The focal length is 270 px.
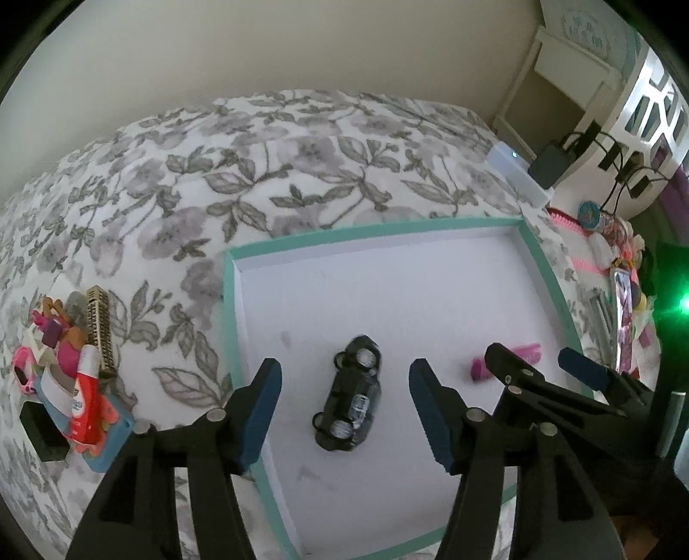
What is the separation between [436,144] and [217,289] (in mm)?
329

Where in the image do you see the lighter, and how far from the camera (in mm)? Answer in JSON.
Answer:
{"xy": [529, 353], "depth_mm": 184}

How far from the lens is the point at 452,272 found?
0.221 meters

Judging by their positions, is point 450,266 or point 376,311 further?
point 450,266

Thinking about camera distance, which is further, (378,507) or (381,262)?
(381,262)

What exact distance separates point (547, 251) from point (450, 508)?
1.010 feet

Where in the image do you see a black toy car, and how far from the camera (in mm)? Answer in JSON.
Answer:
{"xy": [351, 405], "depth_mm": 140}

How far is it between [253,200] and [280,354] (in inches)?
5.76

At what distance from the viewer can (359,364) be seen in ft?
0.490

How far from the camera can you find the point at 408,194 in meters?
0.258

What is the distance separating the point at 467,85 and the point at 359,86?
0.764 feet

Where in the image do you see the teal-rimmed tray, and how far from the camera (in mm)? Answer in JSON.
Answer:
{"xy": [370, 228], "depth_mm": 197}

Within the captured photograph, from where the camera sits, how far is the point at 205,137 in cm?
26.7

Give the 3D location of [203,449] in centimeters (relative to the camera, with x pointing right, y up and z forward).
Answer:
(-4.0, -4.4, 5.8)

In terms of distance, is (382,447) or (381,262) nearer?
(382,447)

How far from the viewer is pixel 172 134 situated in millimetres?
269

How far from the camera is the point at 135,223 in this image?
20.5 cm

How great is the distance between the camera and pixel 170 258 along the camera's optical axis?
0.646 ft

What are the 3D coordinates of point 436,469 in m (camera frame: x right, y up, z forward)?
(0.067, -0.126, 0.154)

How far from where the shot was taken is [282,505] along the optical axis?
13.3cm
